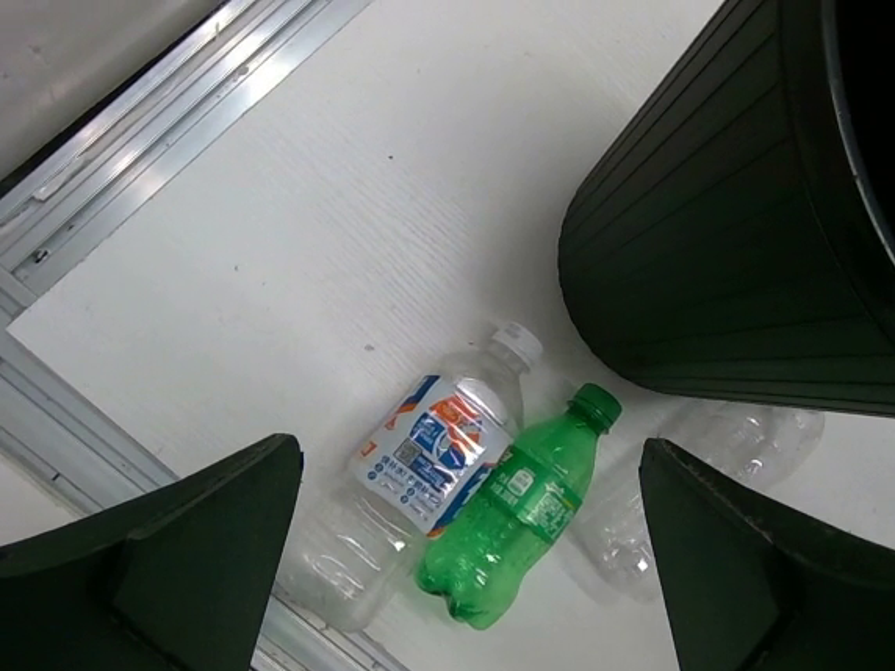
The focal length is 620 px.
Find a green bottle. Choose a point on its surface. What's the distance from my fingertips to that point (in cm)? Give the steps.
Where the fingertips would meet: pixel (466, 450), depth ≈ 14.9 cm
Green bottle: pixel (529, 496), depth ≈ 34.7 cm
Forward = object depth - fingertip depth = 34.7 - 14.9 = 19.8 cm
Right of the fingertips ≈ 2.8 cm
Down from the fingertips ≈ 4.8 cm
Total distance = √(forward² + right² + down²) = √(19.8² + 2.8² + 4.8²) = 20.6 cm
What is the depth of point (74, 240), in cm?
36.1
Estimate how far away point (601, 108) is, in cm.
43.2
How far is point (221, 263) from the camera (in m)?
0.371
